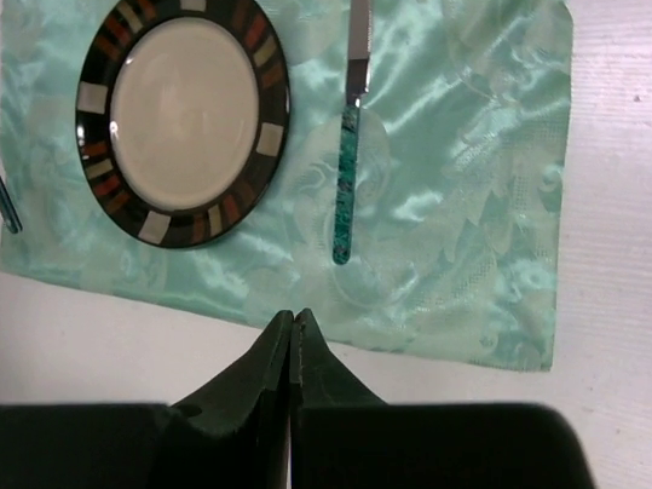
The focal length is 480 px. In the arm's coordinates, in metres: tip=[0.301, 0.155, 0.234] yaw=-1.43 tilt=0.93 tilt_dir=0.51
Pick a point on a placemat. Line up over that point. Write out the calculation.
Placemat: at (450, 274)
Where the gripper would land: (432, 275)
Gap right in the picture ≈ 0.012 m
Gap up in the picture ≈ 0.001 m
Picture right, in the arm's axes = (cos(yaw), sin(yaw)) = (cos(-1.43), sin(-1.43)) = (0.140, -0.990)
Picture up, in the arm's axes = (-sin(yaw), cos(yaw)) = (0.990, 0.140)
Move = gap right × picture right + gap up × picture up = 0.012 × (0.140, -0.990) + 0.001 × (0.990, 0.140) = (0.003, -0.012) m
Target = tip + move = (0.301, 0.155) + (0.003, -0.012) = (0.304, 0.143) m
Length of the move = √(0.003² + (-0.012)²) = 0.012 m
Already lined up (within 0.02 m)? 0.012 < 0.02, so yes
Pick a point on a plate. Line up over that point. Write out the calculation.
Plate: at (184, 98)
Where the gripper would land: (432, 275)
Gap right in the picture ≈ -0.206 m
Gap up in the picture ≈ 0.147 m
Picture right, in the arm's axes = (cos(yaw), sin(yaw)) = (cos(-1.43), sin(-1.43)) = (0.140, -0.990)
Picture up, in the arm's axes = (-sin(yaw), cos(yaw)) = (0.990, 0.140)
Move = gap right × picture right + gap up × picture up = -0.206 × (0.140, -0.990) + 0.147 × (0.990, 0.140) = (0.117, 0.225) m
Target = tip + move = (0.301, 0.155) + (0.117, 0.225) = (0.418, 0.380) m
Length of the move = √(0.117² + 0.225²) = 0.254 m
Already lined up (within 0.02 m)? 0.254 ≥ 0.02, so no
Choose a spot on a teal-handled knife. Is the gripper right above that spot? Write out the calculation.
Teal-handled knife: at (359, 40)
Where the gripper would land: (432, 275)
Gap right in the picture ≈ -0.048 m
Gap up in the picture ≈ 0.166 m
Picture right, in the arm's axes = (cos(yaw), sin(yaw)) = (cos(-1.43), sin(-1.43)) = (0.140, -0.990)
Picture up, in the arm's axes = (-sin(yaw), cos(yaw)) = (0.990, 0.140)
Move = gap right × picture right + gap up × picture up = -0.048 × (0.140, -0.990) + 0.166 × (0.990, 0.140) = (0.158, 0.071) m
Target = tip + move = (0.301, 0.155) + (0.158, 0.071) = (0.459, 0.226) m
Length of the move = √(0.158² + 0.071²) = 0.173 m
Lined up (within 0.02 m)? 0.173 ≥ 0.02, so no
